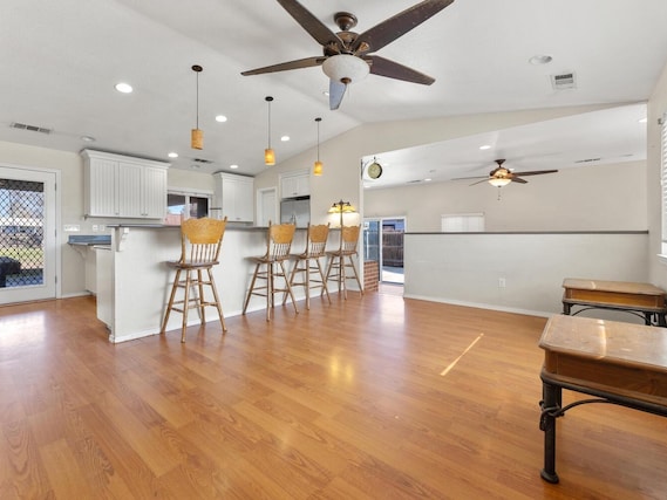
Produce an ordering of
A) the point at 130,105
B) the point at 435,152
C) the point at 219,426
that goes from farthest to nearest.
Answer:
the point at 435,152 > the point at 130,105 > the point at 219,426

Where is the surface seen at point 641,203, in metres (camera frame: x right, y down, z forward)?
(6.13, -0.93, 6.12)

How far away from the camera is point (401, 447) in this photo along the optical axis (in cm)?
141

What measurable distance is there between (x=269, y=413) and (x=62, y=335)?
2.70 meters

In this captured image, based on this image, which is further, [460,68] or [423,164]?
[423,164]

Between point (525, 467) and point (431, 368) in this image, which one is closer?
point (525, 467)

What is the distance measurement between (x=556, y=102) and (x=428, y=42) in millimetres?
1870

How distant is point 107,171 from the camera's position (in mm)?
5217

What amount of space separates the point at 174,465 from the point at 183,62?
376 centimetres

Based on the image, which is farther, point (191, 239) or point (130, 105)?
point (130, 105)

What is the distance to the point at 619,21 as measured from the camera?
6.76 feet

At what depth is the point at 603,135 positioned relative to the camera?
4.35 meters

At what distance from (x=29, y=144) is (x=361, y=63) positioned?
212 inches

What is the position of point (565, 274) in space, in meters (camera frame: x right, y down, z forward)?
(2.73, 0.29, 3.64)

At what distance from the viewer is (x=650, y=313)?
7.63ft

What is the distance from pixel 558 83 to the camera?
116 inches

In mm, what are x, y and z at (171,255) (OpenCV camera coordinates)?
(-1642, 59, 3203)

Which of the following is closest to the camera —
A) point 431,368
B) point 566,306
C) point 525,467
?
point 525,467

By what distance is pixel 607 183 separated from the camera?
636 cm

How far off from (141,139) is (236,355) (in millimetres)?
4239

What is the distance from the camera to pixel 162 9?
272 cm

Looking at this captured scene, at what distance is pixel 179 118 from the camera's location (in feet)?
14.9

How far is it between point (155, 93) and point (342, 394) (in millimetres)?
4115
